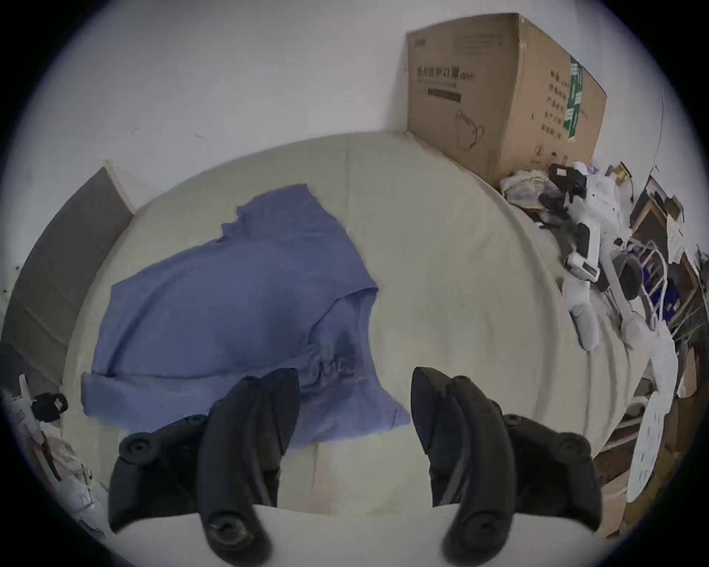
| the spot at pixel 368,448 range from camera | 16.3 cm |
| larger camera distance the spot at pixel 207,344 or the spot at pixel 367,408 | the spot at pixel 207,344 |
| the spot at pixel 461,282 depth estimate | 26.8 cm |
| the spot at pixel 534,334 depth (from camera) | 21.0 cm |
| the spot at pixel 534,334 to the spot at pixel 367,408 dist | 24.0 cm |
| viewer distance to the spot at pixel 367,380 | 20.1 cm |
